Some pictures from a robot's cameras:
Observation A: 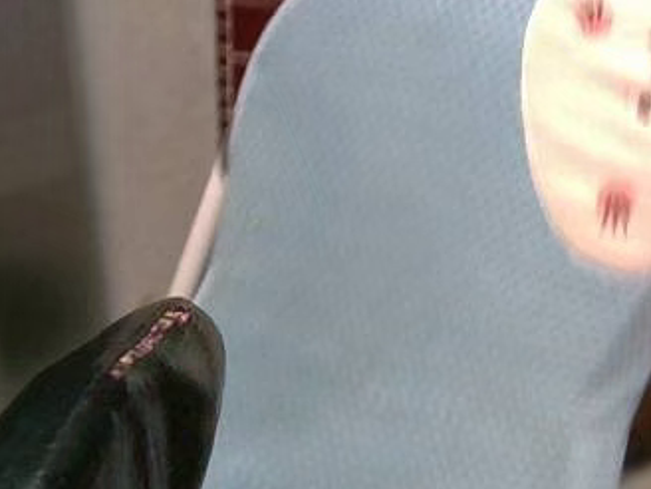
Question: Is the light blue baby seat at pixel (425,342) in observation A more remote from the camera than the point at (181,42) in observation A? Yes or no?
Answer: no

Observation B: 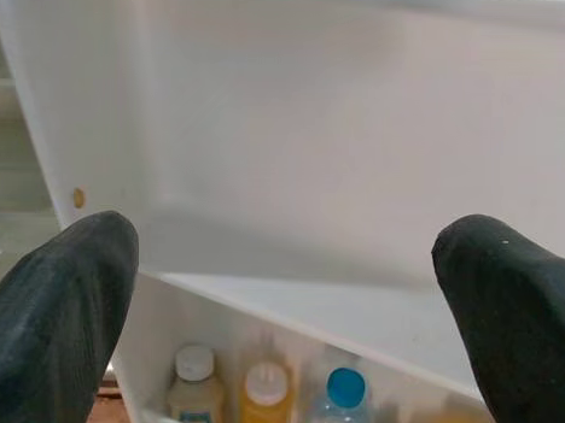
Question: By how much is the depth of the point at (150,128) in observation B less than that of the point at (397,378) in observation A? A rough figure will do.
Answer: 89 millimeters

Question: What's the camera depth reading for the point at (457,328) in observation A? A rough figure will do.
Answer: 413 millimeters

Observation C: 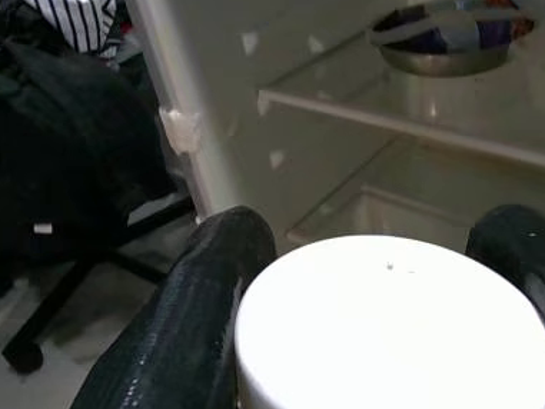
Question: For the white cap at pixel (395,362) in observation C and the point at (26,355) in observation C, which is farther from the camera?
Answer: the point at (26,355) in observation C

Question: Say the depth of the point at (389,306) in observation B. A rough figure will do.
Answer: 328 millimeters

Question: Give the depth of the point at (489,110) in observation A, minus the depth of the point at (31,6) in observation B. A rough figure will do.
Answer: 185 millimeters

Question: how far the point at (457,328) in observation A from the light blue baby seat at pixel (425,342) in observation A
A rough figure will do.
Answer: 19 millimeters

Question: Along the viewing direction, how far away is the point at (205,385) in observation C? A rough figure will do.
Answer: 60 millimeters

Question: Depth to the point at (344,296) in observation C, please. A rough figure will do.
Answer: 72 millimeters

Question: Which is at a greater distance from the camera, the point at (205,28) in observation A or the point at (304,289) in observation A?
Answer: the point at (205,28) in observation A

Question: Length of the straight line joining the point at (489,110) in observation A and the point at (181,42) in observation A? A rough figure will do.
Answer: 391 millimeters

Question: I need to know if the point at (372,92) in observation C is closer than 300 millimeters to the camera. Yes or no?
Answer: no

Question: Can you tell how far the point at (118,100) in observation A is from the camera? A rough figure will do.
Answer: 764 millimeters

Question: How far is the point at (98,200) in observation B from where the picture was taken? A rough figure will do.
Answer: 336 millimeters

